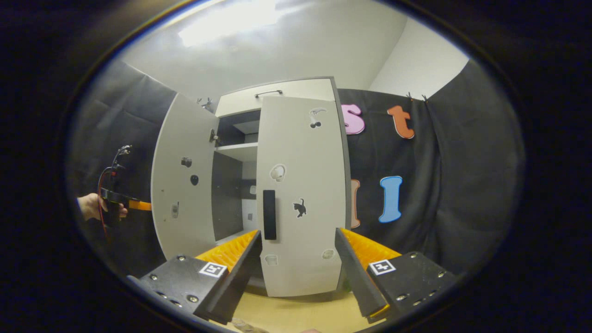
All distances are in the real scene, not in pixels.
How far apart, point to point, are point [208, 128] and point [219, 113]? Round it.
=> Around 5 in, point to point.
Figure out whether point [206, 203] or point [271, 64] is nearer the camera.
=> Point [206, 203] is nearer.
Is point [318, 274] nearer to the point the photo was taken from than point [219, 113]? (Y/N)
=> Y.
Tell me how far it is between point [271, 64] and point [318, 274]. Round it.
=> About 96 in apart.
